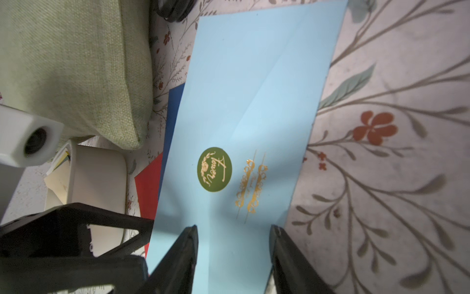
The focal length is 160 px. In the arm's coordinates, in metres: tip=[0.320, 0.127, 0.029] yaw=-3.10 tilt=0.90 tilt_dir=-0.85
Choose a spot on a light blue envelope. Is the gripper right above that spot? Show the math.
Light blue envelope: pixel (254, 89)
Where the gripper would land: (251, 230)
Error right in the picture ≈ 0.008 m
Error up in the picture ≈ 0.090 m
Picture right, in the arm's axes = (cos(yaw), sin(yaw)) = (cos(-3.10), sin(-3.10)) = (-0.999, -0.042)
Picture up, in the arm's axes = (-sin(yaw), cos(yaw)) = (0.042, -0.999)
Move = error right * picture right + error up * picture up = 0.008 * (-0.999, -0.042) + 0.090 * (0.042, -0.999) = (-0.004, -0.090) m
Target = tip + move = (0.320, 0.127) + (-0.004, -0.090) = (0.316, 0.037) m
Length of the move = sqrt((-0.004)^2 + (-0.090)^2) = 0.090 m
Lined up (within 0.02 m)? 0.090 >= 0.02, so no
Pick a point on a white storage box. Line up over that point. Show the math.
White storage box: pixel (97, 177)
Where the gripper would land: (251, 230)
Error right in the picture ≈ -0.204 m
Error up in the picture ≈ 0.031 m
Picture right, in the arm's axes = (cos(yaw), sin(yaw)) = (cos(-3.10), sin(-3.10)) = (-0.999, -0.042)
Picture up, in the arm's axes = (-sin(yaw), cos(yaw)) = (0.042, -0.999)
Move = error right * picture right + error up * picture up = -0.204 * (-0.999, -0.042) + 0.031 * (0.042, -0.999) = (0.205, -0.022) m
Target = tip + move = (0.320, 0.127) + (0.205, -0.022) = (0.525, 0.105) m
Length of the move = sqrt(0.205^2 + (-0.022)^2) = 0.206 m
Lined up already (within 0.02 m)? 0.206 >= 0.02, so no
